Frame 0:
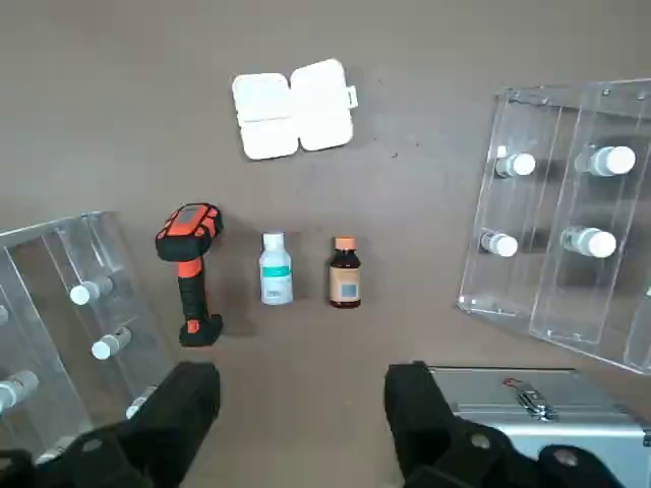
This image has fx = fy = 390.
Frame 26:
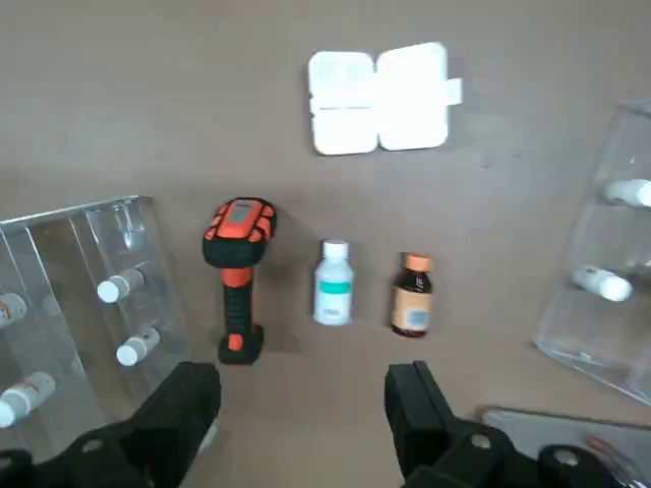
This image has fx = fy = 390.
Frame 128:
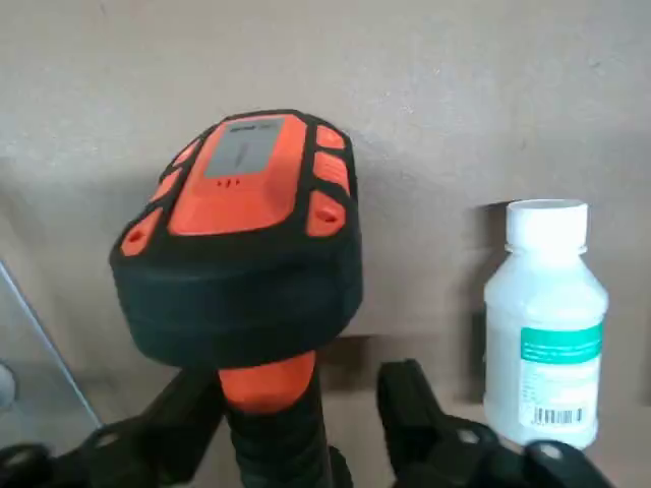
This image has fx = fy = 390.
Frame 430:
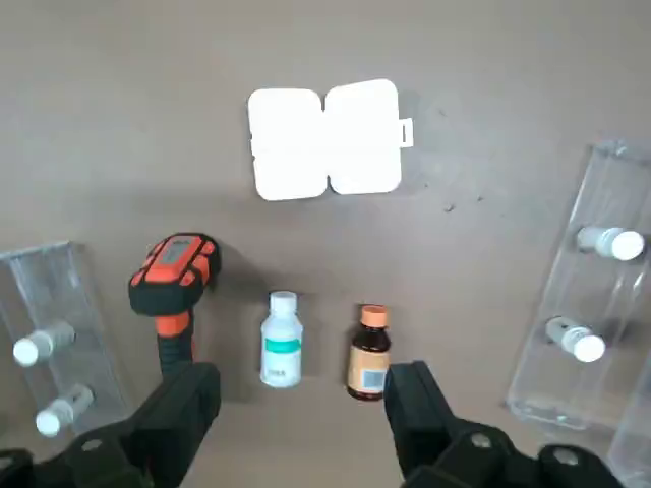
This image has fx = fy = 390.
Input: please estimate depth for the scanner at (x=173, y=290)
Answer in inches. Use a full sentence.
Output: Looking through the camera, the scanner at (x=173, y=290) is about 14.1 in away.
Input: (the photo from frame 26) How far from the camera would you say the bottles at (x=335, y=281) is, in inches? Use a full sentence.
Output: The bottles at (x=335, y=281) are at a depth of 18.4 in.
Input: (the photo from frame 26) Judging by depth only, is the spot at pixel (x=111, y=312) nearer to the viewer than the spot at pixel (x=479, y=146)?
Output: nope
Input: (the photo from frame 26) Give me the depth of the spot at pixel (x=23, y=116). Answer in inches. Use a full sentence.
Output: From the look of it, the spot at pixel (x=23, y=116) is 19.4 in from the camera.
